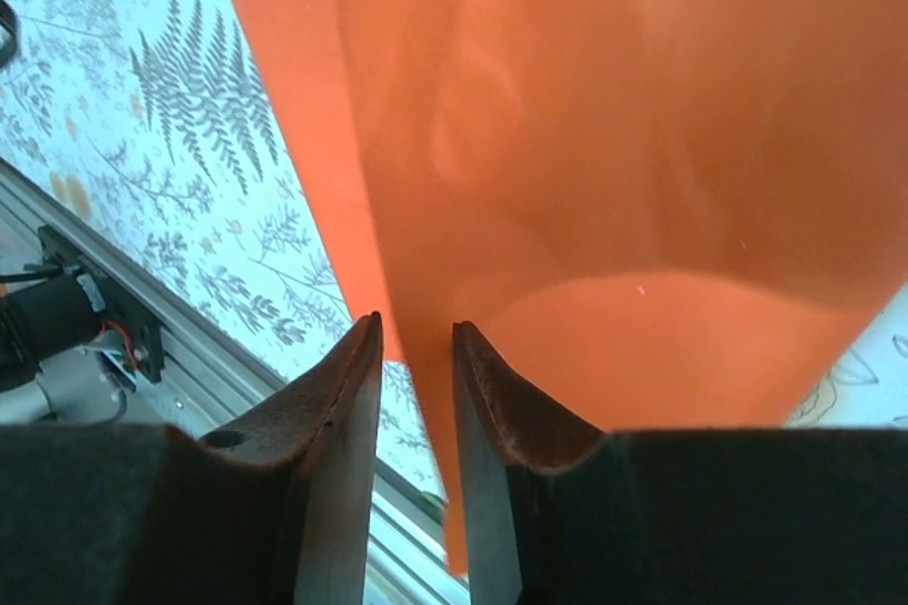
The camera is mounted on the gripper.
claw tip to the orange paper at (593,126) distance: 0.08 m.
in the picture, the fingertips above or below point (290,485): Above.
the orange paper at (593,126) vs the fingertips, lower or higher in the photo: Higher.
